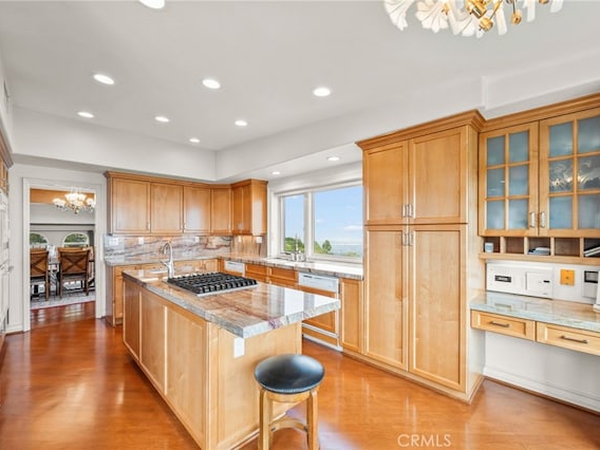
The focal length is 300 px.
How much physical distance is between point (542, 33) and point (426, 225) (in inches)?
57.9

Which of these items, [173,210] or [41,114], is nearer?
[41,114]

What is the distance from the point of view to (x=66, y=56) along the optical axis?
2.20 meters

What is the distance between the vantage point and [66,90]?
2.76 m

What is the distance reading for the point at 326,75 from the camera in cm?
245

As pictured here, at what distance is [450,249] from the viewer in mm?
2532

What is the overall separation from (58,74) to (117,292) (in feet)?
9.31

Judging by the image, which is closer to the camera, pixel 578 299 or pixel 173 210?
pixel 578 299

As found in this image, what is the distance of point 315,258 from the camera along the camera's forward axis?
4631 millimetres

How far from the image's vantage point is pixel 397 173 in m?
2.84

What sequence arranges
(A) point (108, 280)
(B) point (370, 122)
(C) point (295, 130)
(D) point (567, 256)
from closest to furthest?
(D) point (567, 256)
(B) point (370, 122)
(C) point (295, 130)
(A) point (108, 280)

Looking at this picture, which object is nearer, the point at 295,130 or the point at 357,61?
the point at 357,61

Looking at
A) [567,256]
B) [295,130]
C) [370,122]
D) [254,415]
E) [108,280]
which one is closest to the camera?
[254,415]

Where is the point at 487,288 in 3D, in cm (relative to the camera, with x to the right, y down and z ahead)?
(175, 60, 283)

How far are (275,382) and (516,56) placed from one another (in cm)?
266

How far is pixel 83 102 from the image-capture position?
3044 mm

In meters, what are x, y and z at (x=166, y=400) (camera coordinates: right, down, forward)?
(-1.00, 1.31, 2.21)

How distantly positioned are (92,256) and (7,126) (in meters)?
4.45

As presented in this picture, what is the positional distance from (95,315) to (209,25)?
465 cm

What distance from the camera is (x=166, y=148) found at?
14.7 feet

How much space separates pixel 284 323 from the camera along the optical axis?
159 centimetres

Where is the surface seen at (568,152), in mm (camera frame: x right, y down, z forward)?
(2046, -551, 2324)

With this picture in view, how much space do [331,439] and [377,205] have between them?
6.53 ft
